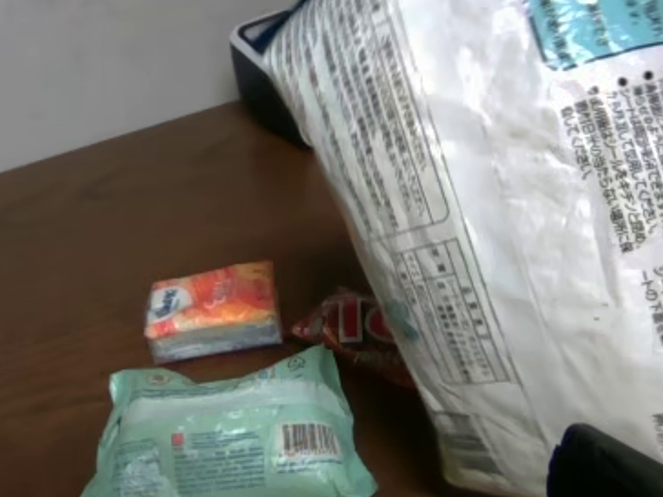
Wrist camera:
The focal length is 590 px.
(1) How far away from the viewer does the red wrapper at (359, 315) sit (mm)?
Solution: 317 mm
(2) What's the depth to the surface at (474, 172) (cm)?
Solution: 16.7 cm
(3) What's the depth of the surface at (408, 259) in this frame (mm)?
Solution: 182 mm
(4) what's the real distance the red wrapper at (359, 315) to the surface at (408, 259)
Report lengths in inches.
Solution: 5.5 in
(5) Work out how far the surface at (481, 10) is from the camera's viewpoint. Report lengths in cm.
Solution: 16.1 cm
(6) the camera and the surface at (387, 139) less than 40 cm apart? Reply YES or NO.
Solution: YES
